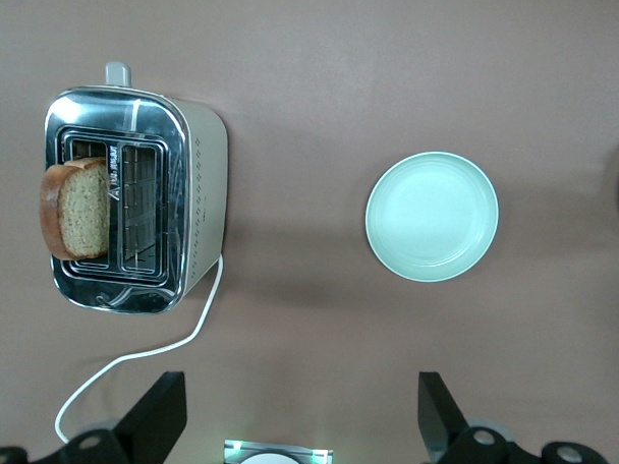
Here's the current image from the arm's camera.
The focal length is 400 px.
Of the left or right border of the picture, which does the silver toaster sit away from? Right.
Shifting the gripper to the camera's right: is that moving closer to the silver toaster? No.
